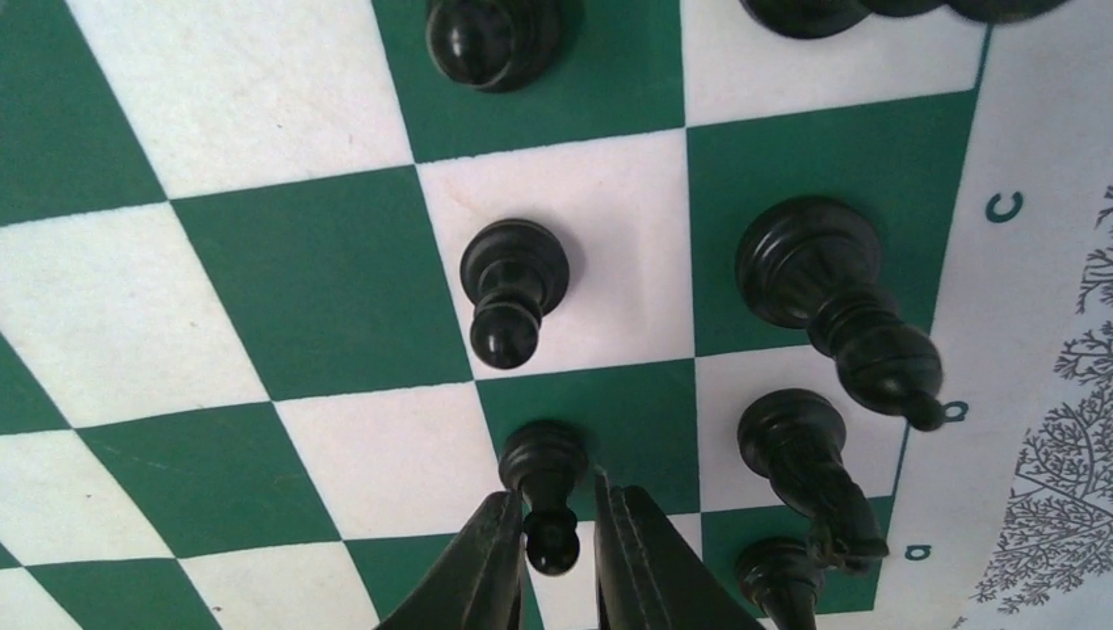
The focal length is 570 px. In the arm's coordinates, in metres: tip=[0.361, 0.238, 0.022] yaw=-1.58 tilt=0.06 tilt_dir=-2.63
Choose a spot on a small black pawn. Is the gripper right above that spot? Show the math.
Small black pawn: pixel (542, 462)
Going straight down, the gripper lands at: (570, 520)
Offset right in the image ≈ -0.004 m
Offset up in the image ≈ 0.008 m
Image right, in the arm's axes = (cos(yaw), sin(yaw)) = (cos(-1.58), sin(-1.58)) = (-0.009, -1.000)
Image up, in the arm's axes = (-sin(yaw), cos(yaw)) = (1.000, -0.009)
Move = offset right × image right + offset up × image up = -0.004 × (-0.009, -1.000) + 0.008 × (1.000, -0.009) = (0.008, 0.004) m
Goal = tip + move = (0.361, 0.238) + (0.008, 0.004) = (0.369, 0.242) m
Length of the move = √(0.008² + 0.004²) = 0.009 m
Lined up (within 0.02 m)? 0.009 < 0.02, so yes
